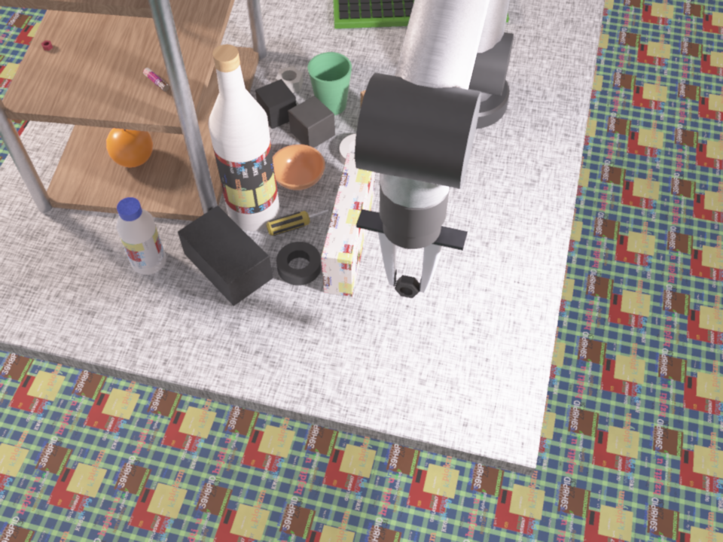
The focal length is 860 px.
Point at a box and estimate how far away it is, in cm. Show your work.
Location: (226, 255)
Endpoints: (194, 220), (257, 288)
Size in pixels = √((257 - 194)² + (288 - 220)²) = 93 px
True size ≈ 12.8 cm
Distance from the camera = focal length · true size / size in pixels = 860 · 12.8 / 93 = 118.4 cm
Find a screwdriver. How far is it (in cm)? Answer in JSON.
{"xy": [291, 222], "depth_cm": 122.3}
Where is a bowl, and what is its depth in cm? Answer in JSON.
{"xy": [298, 166], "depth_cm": 130.2}
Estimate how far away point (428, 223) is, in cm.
87.2
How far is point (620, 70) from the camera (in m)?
2.703
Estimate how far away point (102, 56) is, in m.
1.157
